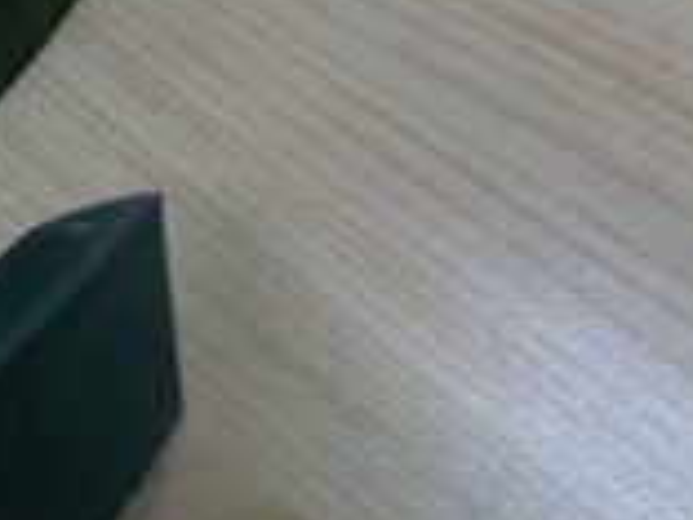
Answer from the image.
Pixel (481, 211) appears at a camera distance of 11.1 centimeters.
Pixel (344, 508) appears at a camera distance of 10.0 centimeters.
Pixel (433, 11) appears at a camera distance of 12.4 centimeters.
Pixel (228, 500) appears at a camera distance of 10.2 centimeters.
